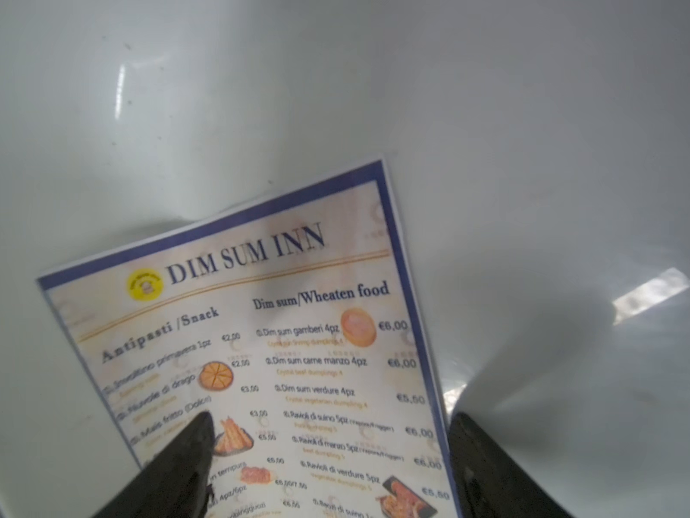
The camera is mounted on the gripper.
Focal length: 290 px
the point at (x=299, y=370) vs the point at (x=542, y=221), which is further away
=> the point at (x=299, y=370)
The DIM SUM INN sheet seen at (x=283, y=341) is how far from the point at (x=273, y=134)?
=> 6.8 centimeters
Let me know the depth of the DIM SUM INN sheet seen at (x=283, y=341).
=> 10.9 centimeters
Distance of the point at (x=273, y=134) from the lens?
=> 8.8 centimeters
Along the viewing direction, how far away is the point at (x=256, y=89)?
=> 8.7 centimeters
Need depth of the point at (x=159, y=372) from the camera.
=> 12.9 centimeters
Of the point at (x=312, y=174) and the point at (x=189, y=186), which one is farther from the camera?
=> the point at (x=189, y=186)
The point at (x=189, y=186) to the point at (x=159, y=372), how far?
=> 8.0 centimeters
